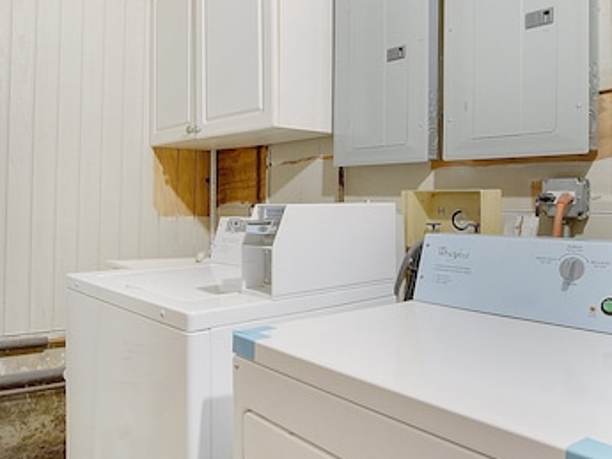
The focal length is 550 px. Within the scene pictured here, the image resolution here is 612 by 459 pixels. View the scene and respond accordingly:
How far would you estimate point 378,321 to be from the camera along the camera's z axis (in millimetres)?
1223

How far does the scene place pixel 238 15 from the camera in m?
2.09

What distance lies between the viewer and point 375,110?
1990 millimetres

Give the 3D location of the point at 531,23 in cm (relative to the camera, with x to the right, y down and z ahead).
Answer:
(62, -58, 159)

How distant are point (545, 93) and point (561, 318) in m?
0.67

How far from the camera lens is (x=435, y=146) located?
1878 millimetres

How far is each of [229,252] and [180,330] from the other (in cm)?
62

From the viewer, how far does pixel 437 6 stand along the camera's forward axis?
1861mm

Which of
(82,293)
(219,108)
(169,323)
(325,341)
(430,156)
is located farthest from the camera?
(219,108)

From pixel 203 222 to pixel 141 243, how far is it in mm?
375

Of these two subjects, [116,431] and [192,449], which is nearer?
[192,449]

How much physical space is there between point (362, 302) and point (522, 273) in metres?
0.45

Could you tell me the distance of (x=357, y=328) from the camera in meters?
1.15

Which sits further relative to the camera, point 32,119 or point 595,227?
point 32,119

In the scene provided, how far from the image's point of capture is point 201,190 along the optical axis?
114 inches

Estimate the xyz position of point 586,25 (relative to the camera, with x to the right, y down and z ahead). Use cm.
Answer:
(72, -53, 150)

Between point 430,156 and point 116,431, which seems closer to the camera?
point 116,431

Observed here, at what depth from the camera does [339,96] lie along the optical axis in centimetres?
211

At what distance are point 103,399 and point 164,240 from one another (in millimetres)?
1348

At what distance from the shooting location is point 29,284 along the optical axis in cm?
232

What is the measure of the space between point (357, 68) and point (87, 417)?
4.87 ft

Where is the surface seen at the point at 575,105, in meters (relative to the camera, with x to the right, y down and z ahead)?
(0.70, -0.33, 1.53)

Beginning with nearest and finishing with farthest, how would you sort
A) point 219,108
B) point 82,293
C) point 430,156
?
point 82,293, point 430,156, point 219,108
